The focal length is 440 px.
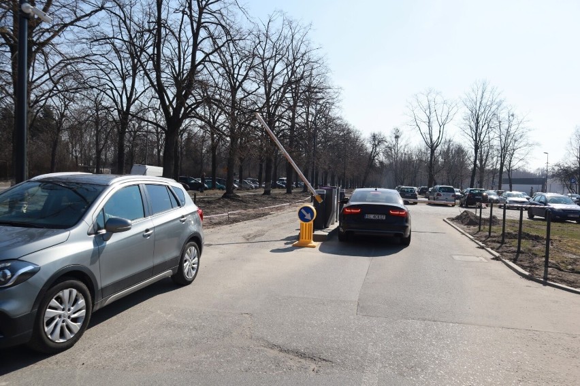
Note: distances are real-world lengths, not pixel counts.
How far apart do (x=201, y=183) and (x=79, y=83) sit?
81.1 feet

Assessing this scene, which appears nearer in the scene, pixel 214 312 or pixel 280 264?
pixel 214 312

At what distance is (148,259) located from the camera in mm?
5582

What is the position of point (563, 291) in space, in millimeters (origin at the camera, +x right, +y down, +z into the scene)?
(4554, 1650, 7316)

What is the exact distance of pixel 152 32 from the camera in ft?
66.4

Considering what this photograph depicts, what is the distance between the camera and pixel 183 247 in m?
6.52

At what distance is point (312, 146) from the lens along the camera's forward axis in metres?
41.3

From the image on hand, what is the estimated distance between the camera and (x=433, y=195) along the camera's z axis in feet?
132

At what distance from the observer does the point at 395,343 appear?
182 inches

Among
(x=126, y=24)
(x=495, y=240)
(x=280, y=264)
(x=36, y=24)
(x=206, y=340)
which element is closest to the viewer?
(x=206, y=340)

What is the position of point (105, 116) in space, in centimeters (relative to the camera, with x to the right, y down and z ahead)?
(-946, -392, 2248)

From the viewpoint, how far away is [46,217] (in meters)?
4.78

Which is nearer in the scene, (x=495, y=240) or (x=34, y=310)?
(x=34, y=310)

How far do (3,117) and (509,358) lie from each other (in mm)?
36335

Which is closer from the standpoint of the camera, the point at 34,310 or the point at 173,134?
the point at 34,310

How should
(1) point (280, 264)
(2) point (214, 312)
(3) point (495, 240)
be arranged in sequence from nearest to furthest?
(2) point (214, 312), (1) point (280, 264), (3) point (495, 240)

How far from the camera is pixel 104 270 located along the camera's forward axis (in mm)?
4730

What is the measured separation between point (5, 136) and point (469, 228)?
3732 cm

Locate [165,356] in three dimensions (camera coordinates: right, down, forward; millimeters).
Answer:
(-1170, 1542, 4137)

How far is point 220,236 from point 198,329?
7.70 meters

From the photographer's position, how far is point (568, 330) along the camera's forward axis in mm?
5301

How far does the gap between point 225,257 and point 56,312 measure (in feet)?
17.4

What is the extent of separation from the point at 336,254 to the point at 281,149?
12.4 feet
